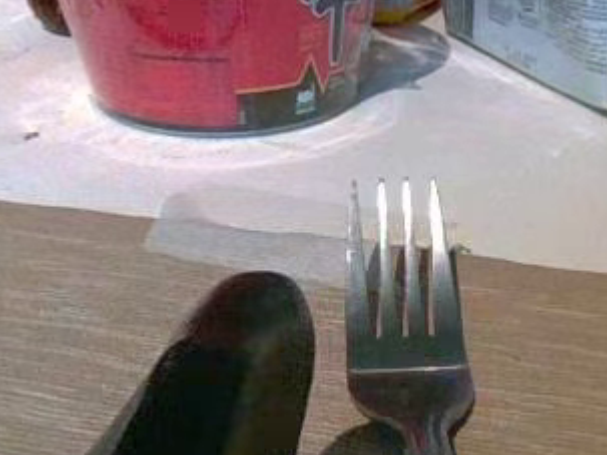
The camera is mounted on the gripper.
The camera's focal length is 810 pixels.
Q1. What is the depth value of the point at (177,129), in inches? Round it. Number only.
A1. 11

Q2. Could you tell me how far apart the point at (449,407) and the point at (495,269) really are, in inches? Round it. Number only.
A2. 2

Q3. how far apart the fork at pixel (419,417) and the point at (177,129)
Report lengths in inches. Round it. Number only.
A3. 6

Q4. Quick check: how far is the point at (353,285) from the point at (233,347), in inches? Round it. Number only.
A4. 4

